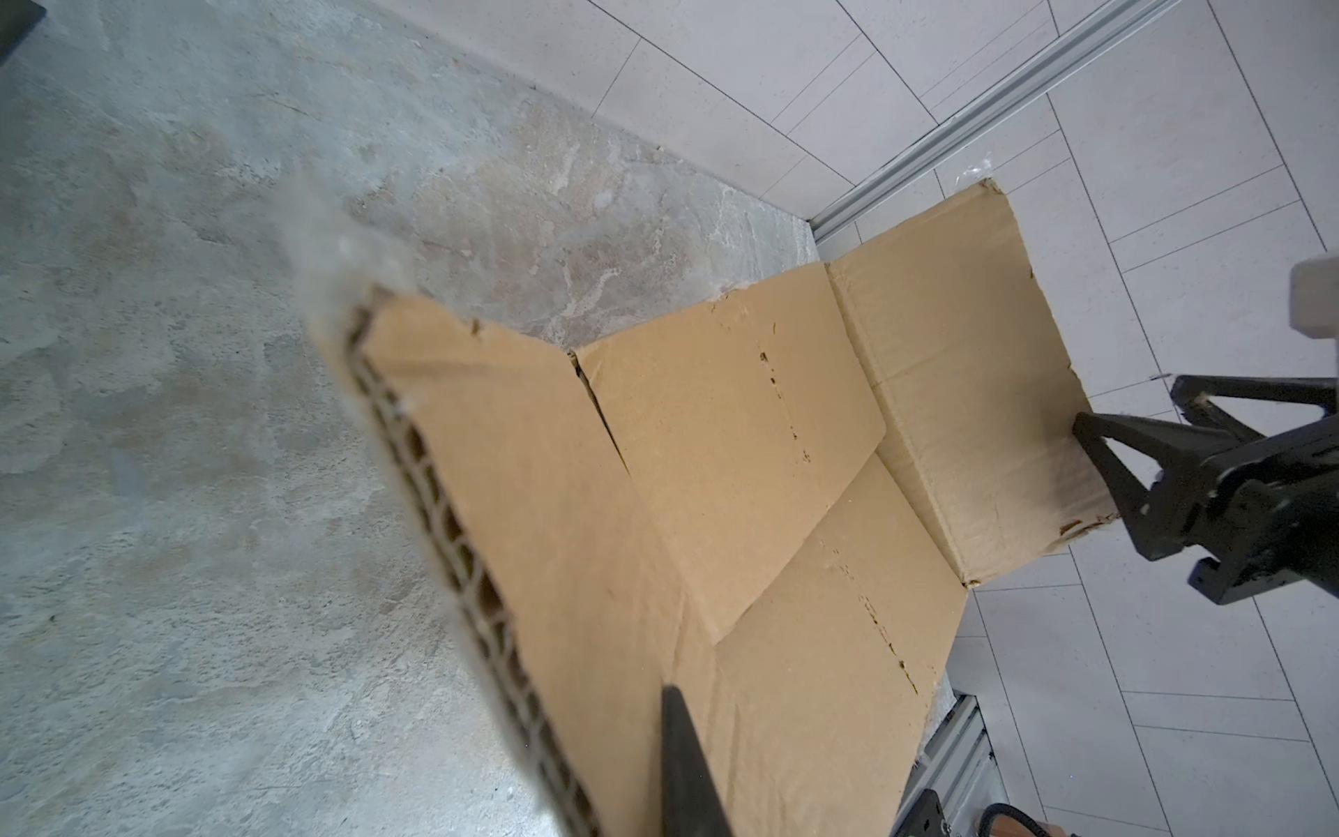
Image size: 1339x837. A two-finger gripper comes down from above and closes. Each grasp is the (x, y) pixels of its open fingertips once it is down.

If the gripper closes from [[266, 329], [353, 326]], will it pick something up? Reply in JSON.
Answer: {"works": true}

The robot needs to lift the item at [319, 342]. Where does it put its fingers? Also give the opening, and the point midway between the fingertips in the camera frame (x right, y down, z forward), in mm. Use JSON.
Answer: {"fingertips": [[278, 329], [343, 323]], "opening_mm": 31, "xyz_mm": [-190, -64, 264]}

